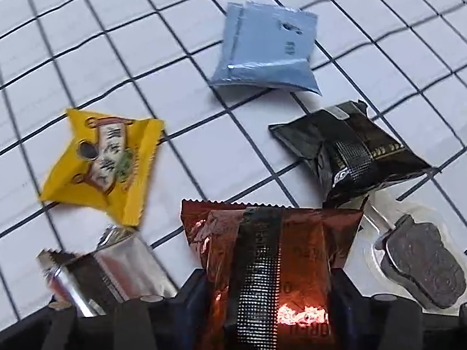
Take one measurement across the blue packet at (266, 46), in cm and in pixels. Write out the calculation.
True size ~ 5.1 cm
Edge pixels: (222, 43), (312, 50)
Size in pixels = sqrt((312 - 222)**2 + (50 - 43)**2) = 90 px
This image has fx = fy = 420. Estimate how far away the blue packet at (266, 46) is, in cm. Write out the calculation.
Depth = focal length * true size / size in pixels = 420 * 5.1 / 90 = 23.8 cm
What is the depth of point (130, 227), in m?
0.19
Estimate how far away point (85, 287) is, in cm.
15.0
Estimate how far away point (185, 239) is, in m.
0.20
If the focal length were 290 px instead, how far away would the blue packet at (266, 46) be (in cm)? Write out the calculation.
Depth = focal length * true size / size in pixels = 290 * 5.1 / 90 = 16.4 cm
